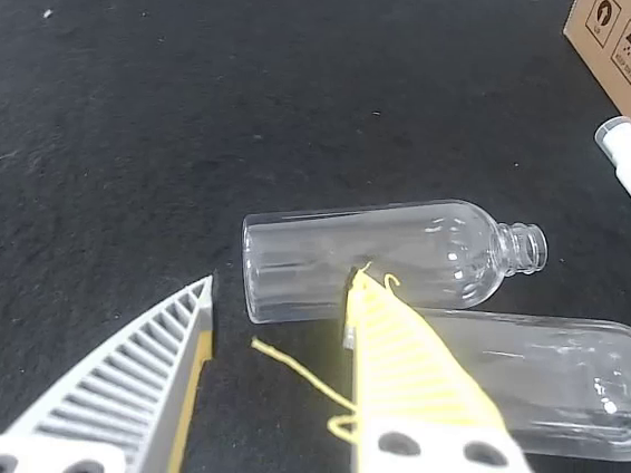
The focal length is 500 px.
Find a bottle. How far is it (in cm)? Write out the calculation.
Pixel: (449, 254)
Endpoints: (244, 269), (545, 247)
Apparent size = √((545 - 244)² + (269 - 247)²) = 302 px
True size ≈ 12.9 cm
Distance from the camera = focal length × true size / apparent size = 500 × 12.9 / 302 = 21.4 cm
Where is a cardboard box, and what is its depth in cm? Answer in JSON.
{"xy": [602, 23], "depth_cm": 27.8}
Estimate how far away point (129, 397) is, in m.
0.089
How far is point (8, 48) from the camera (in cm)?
35.0
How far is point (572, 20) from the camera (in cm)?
30.3
